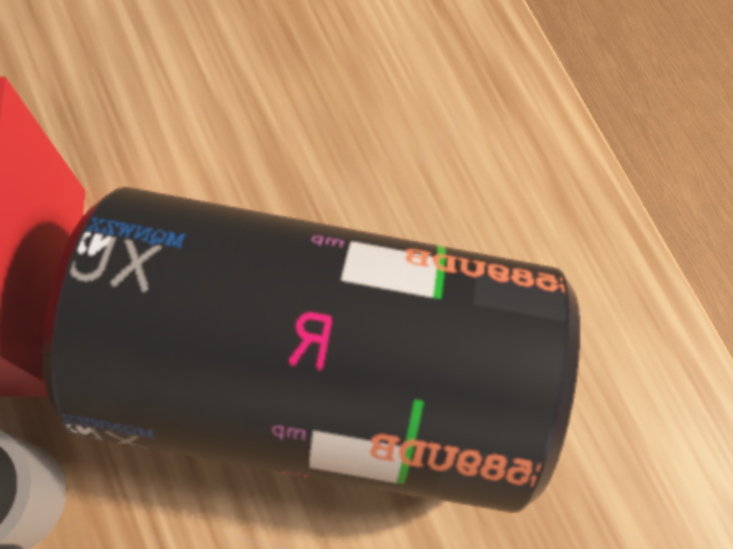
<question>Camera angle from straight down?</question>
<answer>20 degrees</answer>
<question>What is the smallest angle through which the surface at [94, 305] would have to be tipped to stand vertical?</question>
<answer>78 degrees</answer>
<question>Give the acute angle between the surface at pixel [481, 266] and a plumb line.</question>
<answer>46 degrees</answer>
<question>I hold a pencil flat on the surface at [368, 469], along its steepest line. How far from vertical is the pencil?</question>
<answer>23 degrees</answer>
